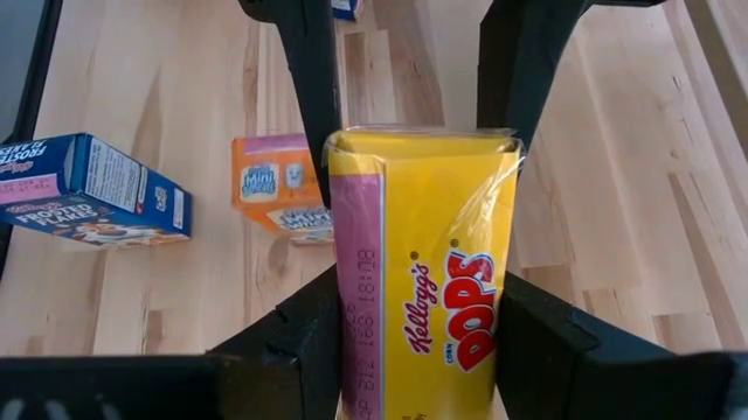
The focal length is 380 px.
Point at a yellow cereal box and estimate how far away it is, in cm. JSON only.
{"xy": [422, 186], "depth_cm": 7.9}
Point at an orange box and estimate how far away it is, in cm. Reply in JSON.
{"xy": [276, 197], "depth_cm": 20.4}
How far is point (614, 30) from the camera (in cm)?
36.2
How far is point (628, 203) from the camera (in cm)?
31.3
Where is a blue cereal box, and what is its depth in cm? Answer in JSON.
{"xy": [82, 194], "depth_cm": 21.8}
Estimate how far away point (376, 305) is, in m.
0.083
